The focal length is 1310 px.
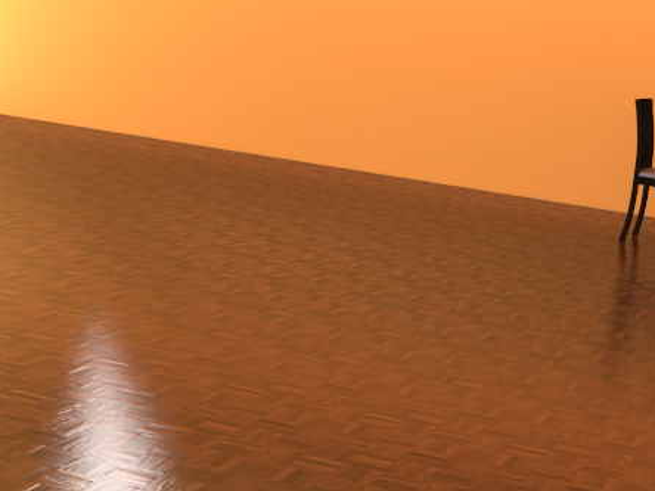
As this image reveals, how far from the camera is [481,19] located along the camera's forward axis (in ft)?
28.3

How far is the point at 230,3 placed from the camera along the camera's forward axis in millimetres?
9320

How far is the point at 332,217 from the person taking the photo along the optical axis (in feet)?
22.9

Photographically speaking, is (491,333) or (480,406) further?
(491,333)

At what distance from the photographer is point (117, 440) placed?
3268 millimetres

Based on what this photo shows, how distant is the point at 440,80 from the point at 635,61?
4.37ft

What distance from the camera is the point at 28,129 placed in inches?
371

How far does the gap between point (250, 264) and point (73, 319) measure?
127 cm

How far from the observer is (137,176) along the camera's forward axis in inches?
304

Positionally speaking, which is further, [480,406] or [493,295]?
[493,295]

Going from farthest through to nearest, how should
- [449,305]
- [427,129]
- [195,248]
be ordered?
[427,129]
[195,248]
[449,305]

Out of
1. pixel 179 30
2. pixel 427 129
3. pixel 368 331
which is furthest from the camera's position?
pixel 179 30

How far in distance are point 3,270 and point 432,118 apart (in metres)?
4.42

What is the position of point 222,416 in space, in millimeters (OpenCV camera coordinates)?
(-274, 449, 3516)

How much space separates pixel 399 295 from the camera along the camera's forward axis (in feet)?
17.1

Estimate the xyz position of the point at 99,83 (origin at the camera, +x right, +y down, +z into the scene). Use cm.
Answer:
(-166, -120, 981)

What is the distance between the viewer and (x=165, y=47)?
377 inches

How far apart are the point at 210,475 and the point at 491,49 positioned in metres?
5.99

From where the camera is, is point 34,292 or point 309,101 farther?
point 309,101

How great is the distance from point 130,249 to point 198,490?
269 cm

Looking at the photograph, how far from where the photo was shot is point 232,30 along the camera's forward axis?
934cm

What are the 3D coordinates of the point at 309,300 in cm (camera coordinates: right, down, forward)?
(-7, 20, 498)

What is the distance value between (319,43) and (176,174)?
1.73m
